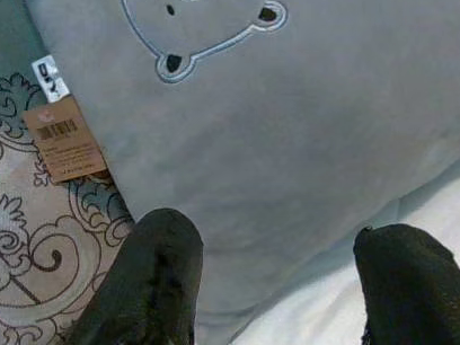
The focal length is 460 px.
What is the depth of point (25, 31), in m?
0.298
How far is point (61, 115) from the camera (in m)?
0.290
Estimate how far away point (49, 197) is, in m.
0.300
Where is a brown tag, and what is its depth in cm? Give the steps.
Location: (67, 139)
Edges: (47, 104), (82, 177)
Span in the image = √((82 - 47)² + (177 - 104)²) = 81 px
Physical span ≈ 5.1 cm
Distance = focal length × physical span / span in the image = 460 × 5.1 / 81 = 29.0 cm
